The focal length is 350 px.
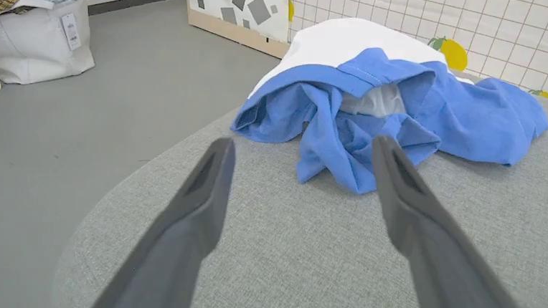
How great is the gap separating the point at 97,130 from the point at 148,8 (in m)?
1.106

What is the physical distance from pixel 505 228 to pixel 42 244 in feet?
2.512

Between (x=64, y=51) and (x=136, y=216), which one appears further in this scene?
(x=64, y=51)

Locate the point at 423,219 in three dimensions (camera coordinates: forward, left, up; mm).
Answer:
(92, -39, -17)

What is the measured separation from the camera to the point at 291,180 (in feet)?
0.981

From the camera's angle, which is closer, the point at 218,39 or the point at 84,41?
the point at 84,41

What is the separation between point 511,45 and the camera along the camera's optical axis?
851mm

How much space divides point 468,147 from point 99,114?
1022 mm

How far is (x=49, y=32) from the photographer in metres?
1.089

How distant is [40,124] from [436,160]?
1.064m

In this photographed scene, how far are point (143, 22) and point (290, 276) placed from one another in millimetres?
1725

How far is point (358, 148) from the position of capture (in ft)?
0.947

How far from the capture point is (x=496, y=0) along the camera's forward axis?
32.34 inches

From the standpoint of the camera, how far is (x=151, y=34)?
61.08 inches

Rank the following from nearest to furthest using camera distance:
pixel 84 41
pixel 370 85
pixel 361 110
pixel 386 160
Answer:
pixel 386 160, pixel 370 85, pixel 361 110, pixel 84 41

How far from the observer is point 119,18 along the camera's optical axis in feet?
5.605

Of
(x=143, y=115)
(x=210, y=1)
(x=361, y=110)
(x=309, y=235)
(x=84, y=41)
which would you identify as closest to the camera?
(x=309, y=235)

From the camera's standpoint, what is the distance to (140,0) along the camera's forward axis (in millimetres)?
1843

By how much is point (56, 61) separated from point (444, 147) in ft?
4.083

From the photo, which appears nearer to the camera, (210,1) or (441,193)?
(441,193)

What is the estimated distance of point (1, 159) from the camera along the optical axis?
886 millimetres

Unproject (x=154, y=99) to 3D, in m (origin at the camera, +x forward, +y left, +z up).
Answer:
(1.122, 0.380, 0.175)

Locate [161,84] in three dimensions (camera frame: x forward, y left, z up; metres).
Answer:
(1.199, 0.384, 0.239)
